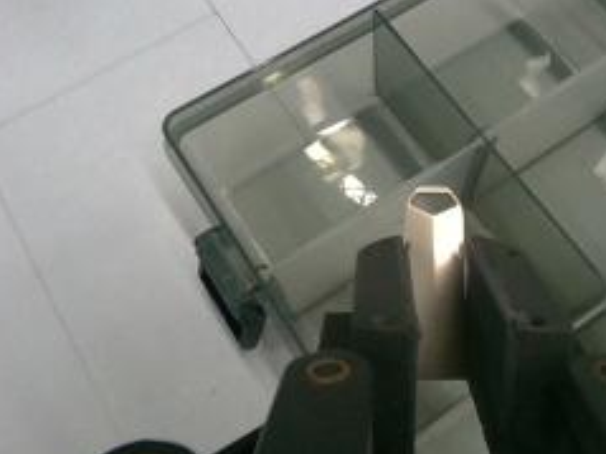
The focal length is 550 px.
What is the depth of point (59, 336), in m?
0.160
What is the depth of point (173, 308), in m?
0.162
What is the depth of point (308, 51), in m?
0.145
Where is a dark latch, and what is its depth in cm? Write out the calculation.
Position in the image: (232, 287)
Edges: (202, 232), (260, 336)
Size in the image = √((260 - 202)² + (336 - 232)²) = 119 px
Physical size ≈ 3.0 cm
Distance from the camera = focal length · physical size / size in the image = 550 · 3.0 / 119 = 13.9 cm
